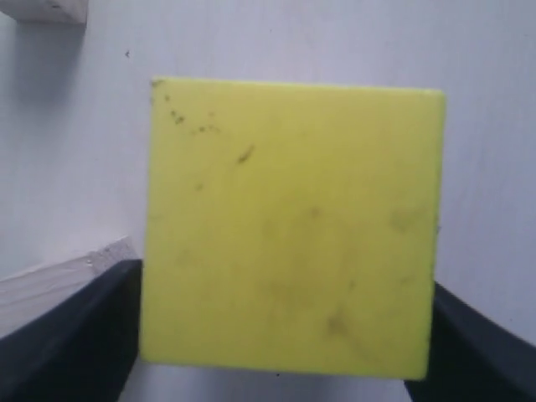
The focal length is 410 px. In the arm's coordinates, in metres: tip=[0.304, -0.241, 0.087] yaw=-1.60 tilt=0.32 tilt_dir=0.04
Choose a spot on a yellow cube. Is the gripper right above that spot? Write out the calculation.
Yellow cube: at (295, 193)
Where the gripper would land: (272, 292)
Error right in the picture: about 0.005 m
Error up in the picture: about 0.031 m
Picture right, in the arm's axes = (cos(yaw), sin(yaw)) = (cos(-1.60), sin(-1.60)) = (-0.029, -1.000)
Picture up, in the arm's axes = (-sin(yaw), cos(yaw)) = (1.000, -0.029)
Move = error right * picture right + error up * picture up = 0.005 * (-0.029, -1.000) + 0.031 * (1.000, -0.029) = (0.031, -0.006) m
Goal = tip + move = (0.304, -0.241) + (0.031, -0.006) = (0.335, -0.247) m
Length of the move = sqrt(0.031^2 + (-0.006)^2) = 0.032 m
Lined up (within 0.02 m)? 0.032 >= 0.02, so no
